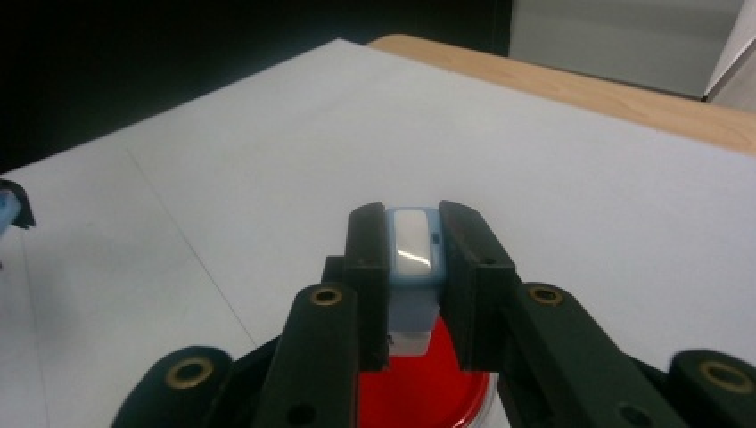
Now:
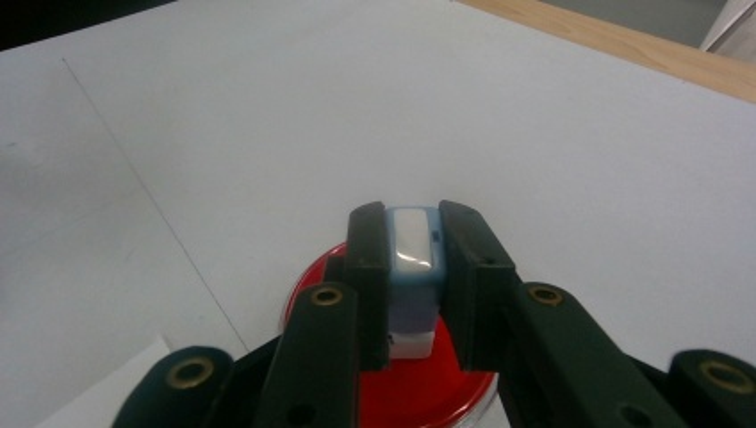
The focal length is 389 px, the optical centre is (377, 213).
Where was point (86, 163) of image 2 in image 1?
[148, 236]
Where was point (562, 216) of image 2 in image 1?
[548, 261]
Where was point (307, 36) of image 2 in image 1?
[325, 114]
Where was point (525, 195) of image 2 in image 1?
[515, 243]
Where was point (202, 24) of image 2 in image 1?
[237, 109]
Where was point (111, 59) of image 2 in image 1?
[164, 146]
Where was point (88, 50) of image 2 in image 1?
[146, 140]
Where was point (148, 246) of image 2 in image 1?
[200, 304]
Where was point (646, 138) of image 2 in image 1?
[623, 185]
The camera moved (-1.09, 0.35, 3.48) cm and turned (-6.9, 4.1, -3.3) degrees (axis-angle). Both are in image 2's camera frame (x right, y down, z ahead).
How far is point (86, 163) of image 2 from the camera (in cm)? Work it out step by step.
Match in image 1: (148, 236)
Lens distortion: small
Corrected for the turn = (148, 236) rotated by (6.9, -4.1, 3.3) degrees = (109, 174)
Disparity in x = 109 − 86 = 23 px
Pixels from centre = 109 − 377 = -268 px
Depth = (focal length × move right − pixels from centre × move ahead) / disparity = (389 × (-1.09) − (-268) × 3.48) / 23 = (-424.01 − (-932.64)) / 23 = 508.63 / 23 = 22.1 cm
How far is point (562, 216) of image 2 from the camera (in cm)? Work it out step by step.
Match in image 1: (548, 261)
Lens distortion: small
Corrected for the turn = (548, 261) rotated by (6.9, -4.1, 3.3) degrees = (513, 222)
Disparity in x = 513 − 562 = -49 px
Pixels from centre = 513 − 377 = 136 px
Depth = (focal length × move right − pixels from centre × move ahead) / disparity = (389 × (-1.09) − 136 × 3.48) / (-49) = (-424.01 − 473.28) / (-49) = -897.29 / (-49) = 18.3 cm
